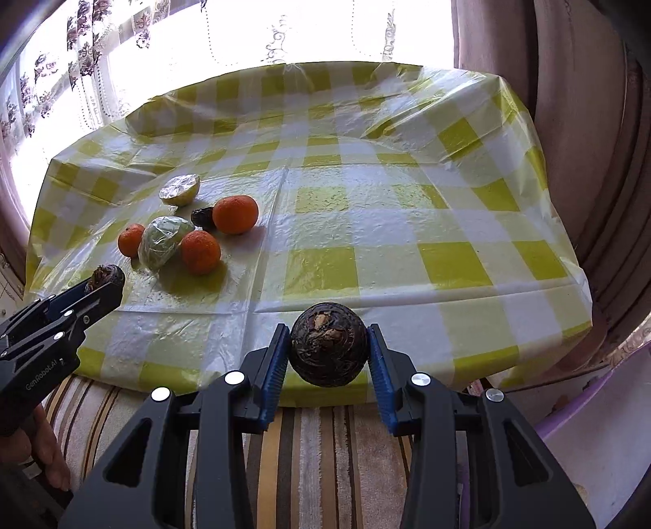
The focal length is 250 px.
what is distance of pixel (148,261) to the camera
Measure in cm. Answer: 18.6 centimeters.
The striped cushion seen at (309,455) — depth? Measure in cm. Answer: 11.7 centimeters.
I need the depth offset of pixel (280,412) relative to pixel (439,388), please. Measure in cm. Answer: 7.1 centimeters.
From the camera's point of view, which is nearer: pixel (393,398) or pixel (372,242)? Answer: Pixel (393,398).
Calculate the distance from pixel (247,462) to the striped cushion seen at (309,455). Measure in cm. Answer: 3.7 centimeters.
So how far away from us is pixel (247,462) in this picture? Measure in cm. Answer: 11.0 centimeters.
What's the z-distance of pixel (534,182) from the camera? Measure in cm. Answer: 21.4 centimeters.
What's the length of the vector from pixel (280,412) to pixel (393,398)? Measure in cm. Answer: 10.1 centimeters.
